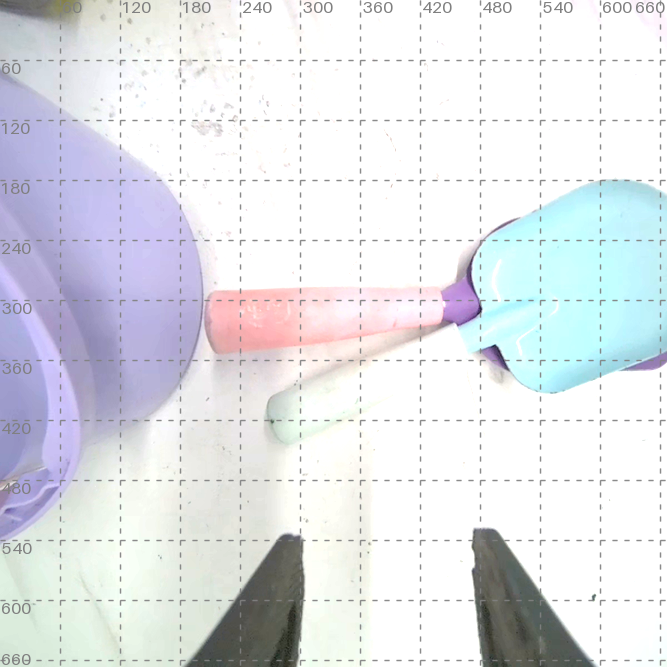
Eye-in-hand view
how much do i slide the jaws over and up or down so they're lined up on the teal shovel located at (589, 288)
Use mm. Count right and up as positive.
88, 35
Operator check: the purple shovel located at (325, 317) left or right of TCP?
left
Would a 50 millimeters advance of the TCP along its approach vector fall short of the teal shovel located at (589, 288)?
yes
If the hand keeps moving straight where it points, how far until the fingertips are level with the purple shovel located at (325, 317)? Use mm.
77
